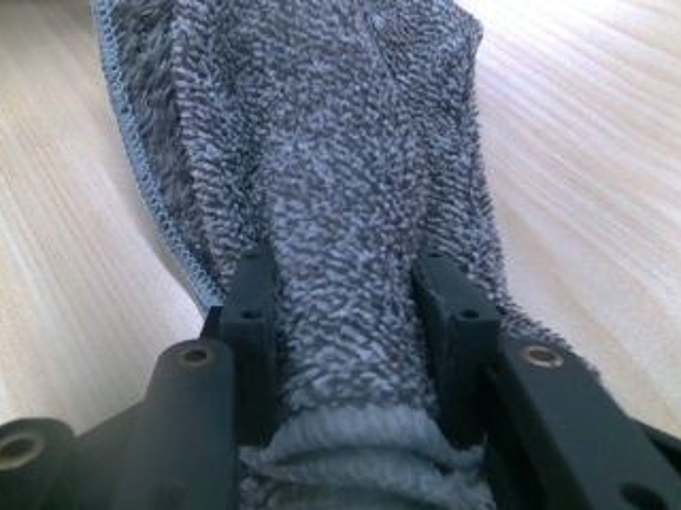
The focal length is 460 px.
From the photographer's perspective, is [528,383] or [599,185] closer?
[528,383]

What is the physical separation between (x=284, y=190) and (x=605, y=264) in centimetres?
8.9

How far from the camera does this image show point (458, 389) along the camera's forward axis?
0.074 metres

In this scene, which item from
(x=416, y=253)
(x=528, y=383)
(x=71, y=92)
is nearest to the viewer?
(x=528, y=383)

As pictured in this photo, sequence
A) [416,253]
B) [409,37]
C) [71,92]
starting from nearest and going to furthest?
[416,253], [409,37], [71,92]

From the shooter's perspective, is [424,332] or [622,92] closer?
[424,332]

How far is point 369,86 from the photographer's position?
0.102 m

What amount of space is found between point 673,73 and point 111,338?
0.649ft

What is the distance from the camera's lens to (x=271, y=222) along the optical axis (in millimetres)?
94

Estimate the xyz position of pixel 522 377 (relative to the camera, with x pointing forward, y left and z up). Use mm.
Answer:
(66, -25, -17)

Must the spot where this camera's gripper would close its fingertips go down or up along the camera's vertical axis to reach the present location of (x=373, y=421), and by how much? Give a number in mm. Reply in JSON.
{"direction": "down", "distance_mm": 19}

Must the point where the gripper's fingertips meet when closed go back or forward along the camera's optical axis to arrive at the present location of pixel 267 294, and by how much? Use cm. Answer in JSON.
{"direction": "back", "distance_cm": 3.5}

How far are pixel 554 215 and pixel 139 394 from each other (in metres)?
0.120

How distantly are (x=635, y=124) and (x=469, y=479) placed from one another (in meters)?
0.132

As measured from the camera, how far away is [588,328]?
119mm

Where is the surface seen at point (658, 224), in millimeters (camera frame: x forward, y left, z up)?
(135, -87, 9)

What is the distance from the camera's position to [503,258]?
0.115m

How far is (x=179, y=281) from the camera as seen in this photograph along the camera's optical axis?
116mm

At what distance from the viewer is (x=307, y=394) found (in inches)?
2.92

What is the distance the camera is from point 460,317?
7.2 centimetres

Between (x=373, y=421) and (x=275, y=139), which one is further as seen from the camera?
(x=275, y=139)

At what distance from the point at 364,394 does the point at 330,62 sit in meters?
0.073

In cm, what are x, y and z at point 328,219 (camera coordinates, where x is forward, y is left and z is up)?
(9.0, 0.2, 0.7)

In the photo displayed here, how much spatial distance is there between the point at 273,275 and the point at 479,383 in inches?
1.57

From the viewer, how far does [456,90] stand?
5.06 inches

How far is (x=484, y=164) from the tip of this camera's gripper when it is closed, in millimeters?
63

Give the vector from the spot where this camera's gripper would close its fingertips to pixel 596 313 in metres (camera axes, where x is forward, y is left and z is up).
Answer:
(0.008, -0.065, -0.008)
